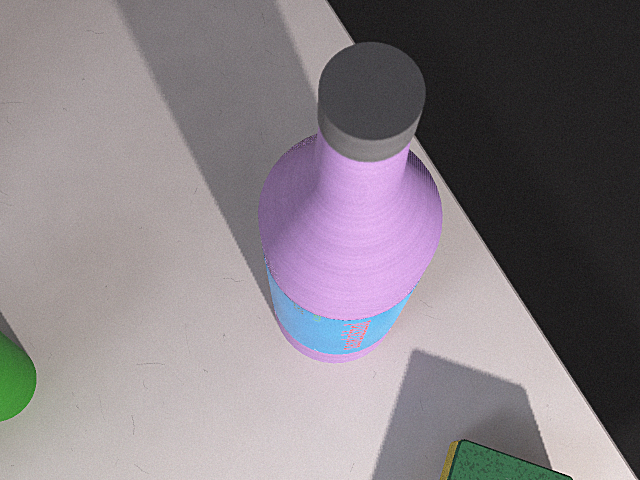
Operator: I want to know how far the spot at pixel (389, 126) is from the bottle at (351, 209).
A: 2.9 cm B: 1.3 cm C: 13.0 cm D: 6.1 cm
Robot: D
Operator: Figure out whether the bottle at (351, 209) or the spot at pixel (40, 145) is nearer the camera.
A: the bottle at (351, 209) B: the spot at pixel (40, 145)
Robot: A
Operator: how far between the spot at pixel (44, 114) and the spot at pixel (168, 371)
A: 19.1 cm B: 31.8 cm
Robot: A
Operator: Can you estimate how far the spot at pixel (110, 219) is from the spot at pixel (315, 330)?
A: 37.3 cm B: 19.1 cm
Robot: B
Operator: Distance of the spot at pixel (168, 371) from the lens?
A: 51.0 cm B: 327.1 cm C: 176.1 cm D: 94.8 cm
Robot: A
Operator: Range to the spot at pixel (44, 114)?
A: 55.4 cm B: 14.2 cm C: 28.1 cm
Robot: A
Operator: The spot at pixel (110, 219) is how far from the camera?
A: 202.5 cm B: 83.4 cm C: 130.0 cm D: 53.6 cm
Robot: D
